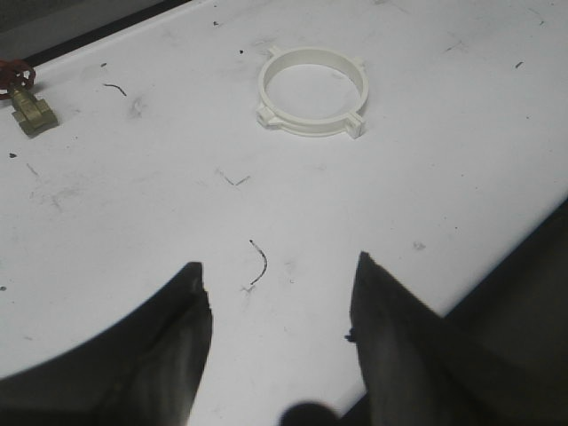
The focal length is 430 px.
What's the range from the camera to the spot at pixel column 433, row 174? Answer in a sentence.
Along the camera's viewing axis, the spot at pixel column 433, row 174 is 43.2 centimeters out.
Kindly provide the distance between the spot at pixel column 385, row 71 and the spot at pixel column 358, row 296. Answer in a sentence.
Between the spot at pixel column 385, row 71 and the spot at pixel column 358, row 296, the distance is 44.7 centimeters.
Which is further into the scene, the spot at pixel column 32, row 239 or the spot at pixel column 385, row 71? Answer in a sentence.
From the camera's viewpoint, the farther of the spot at pixel column 32, row 239 and the spot at pixel column 385, row 71 is the spot at pixel column 385, row 71.
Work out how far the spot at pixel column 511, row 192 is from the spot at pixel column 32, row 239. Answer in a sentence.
distance from the spot at pixel column 511, row 192 to the spot at pixel column 32, row 239 is roughly 44.4 centimeters
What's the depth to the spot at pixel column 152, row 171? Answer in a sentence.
The camera depth at the spot at pixel column 152, row 171 is 42.9 centimeters.
